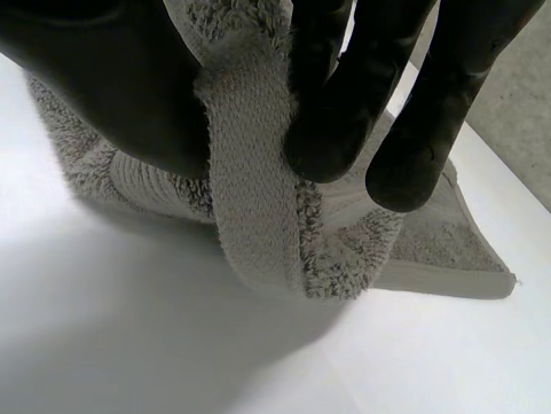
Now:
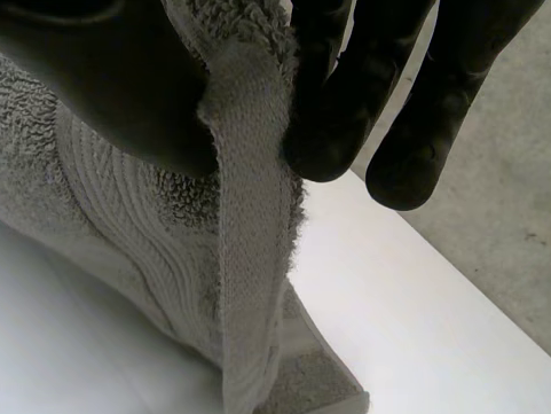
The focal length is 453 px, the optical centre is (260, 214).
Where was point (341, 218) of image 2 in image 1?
[497, 200]
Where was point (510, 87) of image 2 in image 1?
out of view
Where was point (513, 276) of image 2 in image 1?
out of view
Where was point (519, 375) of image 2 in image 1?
out of view
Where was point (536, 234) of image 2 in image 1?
out of view
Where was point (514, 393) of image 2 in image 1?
out of view
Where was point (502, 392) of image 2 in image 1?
out of view
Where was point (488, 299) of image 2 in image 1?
out of view
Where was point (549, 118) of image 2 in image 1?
out of view
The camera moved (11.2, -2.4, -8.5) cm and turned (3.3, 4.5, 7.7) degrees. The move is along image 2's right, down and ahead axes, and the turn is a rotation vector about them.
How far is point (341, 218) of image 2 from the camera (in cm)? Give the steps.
In image 1: (497, 200)
Lens distortion: small
Without the rotation = (497, 200) rotated by (-3.3, -4.5, -7.7) degrees = (451, 198)
Parallax in x = 451 - 341 = 110 px
Pixels from centre = 451 - 260 = 191 px
Depth = (focal length * move right - pixels from centre * move ahead) / parallax = (453 * 11.2 - 191 * (-8.5)) / 110 = (5073.6 - (-1623.5)) / 110 = 6697.1 / 110 = 60.9 cm
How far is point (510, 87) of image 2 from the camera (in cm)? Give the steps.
In image 1: out of view, so can't triangulate
Estimated depth ~ 60.0 cm
